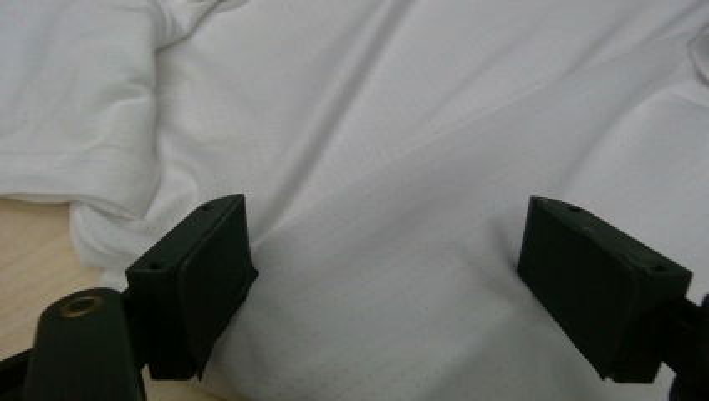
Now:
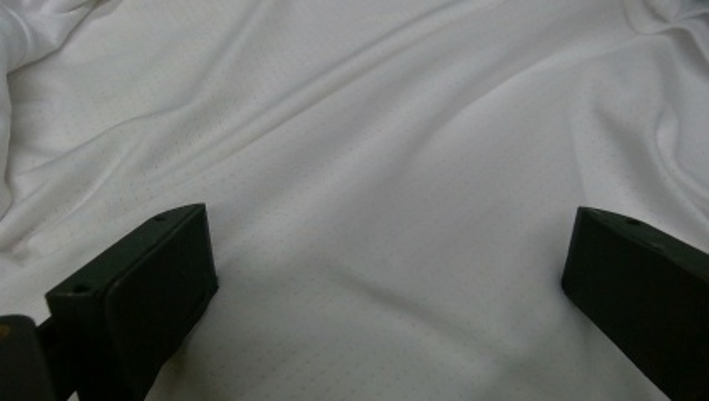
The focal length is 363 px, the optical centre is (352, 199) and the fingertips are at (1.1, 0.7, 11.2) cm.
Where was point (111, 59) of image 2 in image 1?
[237, 49]
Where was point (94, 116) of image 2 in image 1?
[224, 101]
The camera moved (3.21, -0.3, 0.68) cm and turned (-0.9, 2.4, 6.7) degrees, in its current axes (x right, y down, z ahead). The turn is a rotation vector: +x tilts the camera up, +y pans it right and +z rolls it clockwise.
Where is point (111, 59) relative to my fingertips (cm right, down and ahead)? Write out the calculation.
Same point in image 1: (237, 49)
Lens distortion: small
Corrected for the turn = (237, 49) rotated by (0.9, -2.4, -6.7) degrees = (202, 56)
Shift in x = 202 − 111 = 91 px
Pixels from centre = 202 − 352 = -150 px
Depth = (focal length × move right − pixels from centre × move ahead) ÷ shift = (363 × 3.21 − (-150) × 0.68) ÷ 91 = (1165.23 − (-102)) ÷ 91 = 1267.23 ÷ 91 = 13.9 cm
Right of the camera = (x − centre x) × depth ÷ focal length = (111 − 352) × 13.9 ÷ 363 = -9.2 cm
Down from the camera = (y − centre y) × depth ÷ focal length = (59 − 199) × 13.9 ÷ 363 = -5.4 cm
Offset = (right, down, depth) − fingertips = (-9.2, -5.4, 13.9) − (1.1, 0.7, 11.2) = (-10.3, -6.1, 2.7) cm
If I closed now, would that point be between the fingertips? no
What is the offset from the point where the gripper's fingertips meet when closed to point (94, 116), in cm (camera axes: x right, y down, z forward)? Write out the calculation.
Same point in image 1: (224, 101)
Lens distortion: small
Corrected for the turn = (224, 101) rotated by (0.9, -2.4, -6.7) degrees = (195, 110)
Shift in x = 195 − 94 = 101 px
Pixels from centre = 195 − 352 = -157 px
Depth = (focal length × move right − pixels from centre × move ahead) ÷ shift = (363 × 3.21 − (-157) × 0.68) ÷ 101 = (1165.23 − (-106.76)) ÷ 101 = 1271.99 ÷ 101 = 12.6 cm
Right of the camera = (x − centre x) × depth ÷ focal length = (94 − 352) × 12.6 ÷ 363 = -9.0 cm
Down from the camera = (y − centre y) × depth ÷ focal length = (116 − 199) × 12.6 ÷ 363 = -2.9 cm
Offset = (right, down, depth) − fingertips = (-9.0, -2.9, 12.6) − (1.1, 0.7, 11.2) = (-10.1, -3.6, 1.4) cm
If I closed now, would that point be between the fingertips? no
